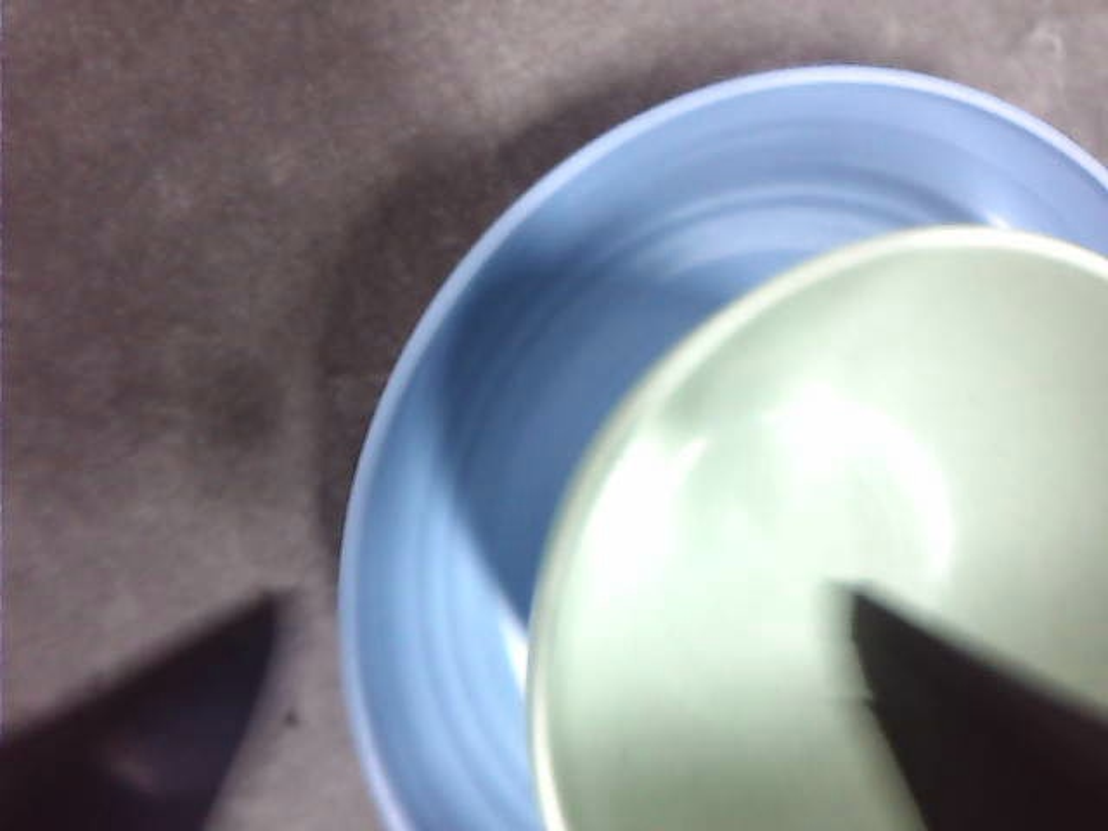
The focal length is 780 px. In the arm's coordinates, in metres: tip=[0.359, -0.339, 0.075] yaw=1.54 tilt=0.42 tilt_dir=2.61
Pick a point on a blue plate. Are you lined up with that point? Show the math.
Blue plate: pixel (764, 172)
Where the gripper would land: (562, 593)
Offset right in the picture: about 0.046 m
Offset up in the picture: about 0.079 m
Picture right, in the arm's axes = (cos(yaw), sin(yaw)) = (cos(1.54), sin(1.54)) = (0.031, 1.000)
Picture up, in the arm's axes = (-sin(yaw), cos(yaw)) = (-1.000, 0.031)
Move = offset right * picture right + offset up * picture up = 0.046 * (0.031, 1.000) + 0.079 * (-1.000, 0.031) = (-0.078, 0.048) m
Target = tip + move = (0.359, -0.339) + (-0.078, 0.048) = (0.281, -0.291) m
Distance to move = sqrt((-0.078)^2 + 0.048^2) = 0.092 m
Lined up (within 0.02 m)? 0.092 >= 0.02, so no
